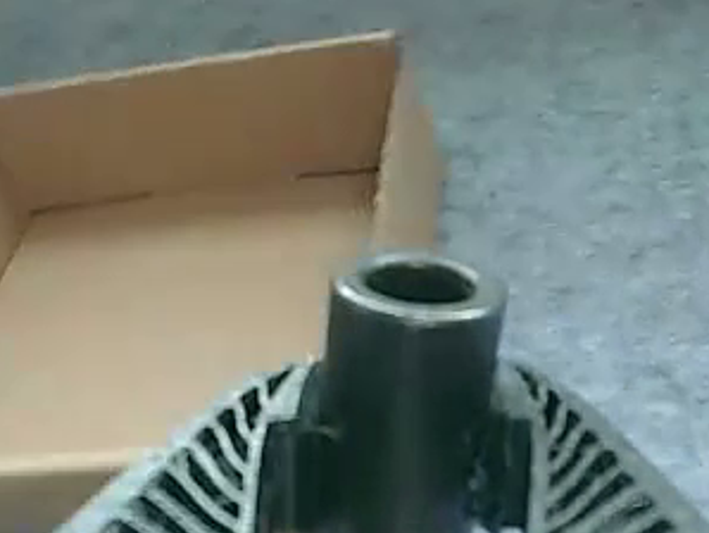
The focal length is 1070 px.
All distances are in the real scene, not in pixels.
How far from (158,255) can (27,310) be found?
0.044 meters

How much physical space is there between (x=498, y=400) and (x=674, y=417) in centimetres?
15.9

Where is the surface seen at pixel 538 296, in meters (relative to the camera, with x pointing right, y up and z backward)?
(0.051, -0.008, -0.298)

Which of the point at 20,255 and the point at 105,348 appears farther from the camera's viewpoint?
the point at 20,255

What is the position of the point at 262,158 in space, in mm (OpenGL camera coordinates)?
(-30, 36, -359)

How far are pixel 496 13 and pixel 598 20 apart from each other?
0.043 m

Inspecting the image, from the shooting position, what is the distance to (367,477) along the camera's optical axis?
4.34 inches

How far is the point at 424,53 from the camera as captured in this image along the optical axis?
40.1 cm

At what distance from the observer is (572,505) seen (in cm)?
9.6

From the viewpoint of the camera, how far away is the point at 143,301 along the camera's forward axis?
1.129ft

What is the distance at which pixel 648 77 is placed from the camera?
1.155 ft

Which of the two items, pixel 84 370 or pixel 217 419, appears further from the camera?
pixel 84 370

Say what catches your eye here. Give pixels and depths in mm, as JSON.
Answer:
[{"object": "black sleeve", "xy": [415, 381], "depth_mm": 105}]

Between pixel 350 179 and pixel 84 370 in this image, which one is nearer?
pixel 84 370

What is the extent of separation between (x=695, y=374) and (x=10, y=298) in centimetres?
22.1

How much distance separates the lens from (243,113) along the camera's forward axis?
34.6 centimetres

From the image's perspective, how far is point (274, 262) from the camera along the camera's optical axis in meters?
0.340

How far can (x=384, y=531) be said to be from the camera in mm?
112
